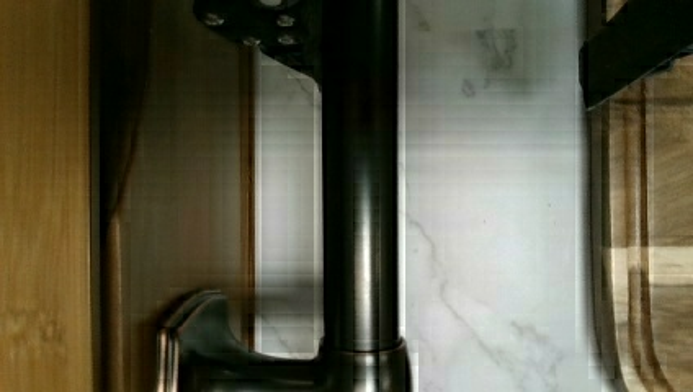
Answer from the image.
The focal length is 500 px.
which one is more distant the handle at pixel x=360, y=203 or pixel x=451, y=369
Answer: Pixel x=451, y=369.
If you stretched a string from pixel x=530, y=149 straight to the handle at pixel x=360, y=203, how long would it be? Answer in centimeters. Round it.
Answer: 11 cm.
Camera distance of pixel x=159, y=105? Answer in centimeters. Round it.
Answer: 12 cm.
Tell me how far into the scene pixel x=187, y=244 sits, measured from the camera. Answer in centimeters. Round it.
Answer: 14 cm.
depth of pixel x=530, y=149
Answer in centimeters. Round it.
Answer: 21 cm.
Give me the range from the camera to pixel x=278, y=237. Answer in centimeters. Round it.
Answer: 22 cm.
